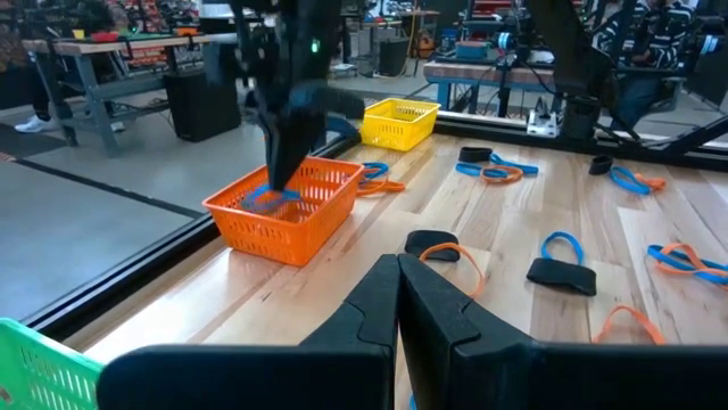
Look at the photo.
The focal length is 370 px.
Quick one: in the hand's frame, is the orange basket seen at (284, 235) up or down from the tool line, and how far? 8.0 cm down
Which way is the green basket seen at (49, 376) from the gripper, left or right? left
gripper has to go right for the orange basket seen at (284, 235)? no
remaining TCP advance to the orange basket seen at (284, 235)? 20.4 cm
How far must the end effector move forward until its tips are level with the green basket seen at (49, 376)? 6.7 cm
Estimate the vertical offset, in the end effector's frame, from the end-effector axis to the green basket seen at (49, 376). 10.7 cm down
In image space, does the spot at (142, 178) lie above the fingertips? yes
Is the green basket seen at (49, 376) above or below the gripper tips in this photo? below
